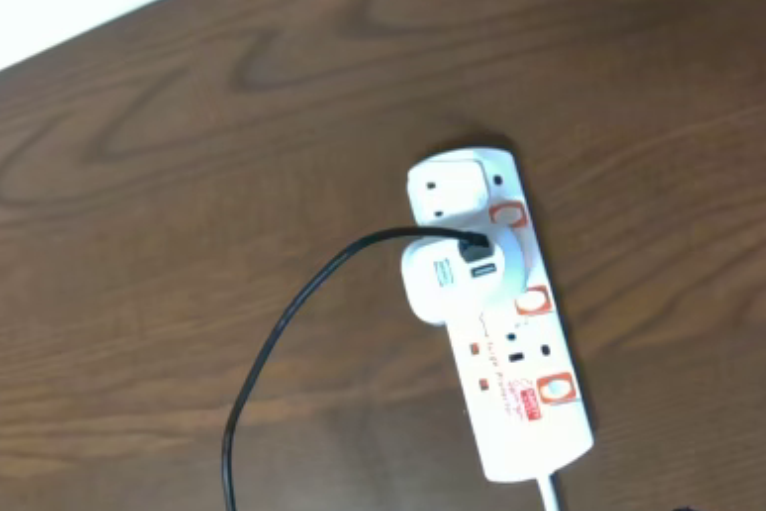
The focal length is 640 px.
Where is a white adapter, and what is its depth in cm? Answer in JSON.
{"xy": [479, 294], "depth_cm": 36.6}
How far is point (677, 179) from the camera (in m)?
0.392
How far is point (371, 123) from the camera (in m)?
0.453
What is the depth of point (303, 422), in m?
0.450
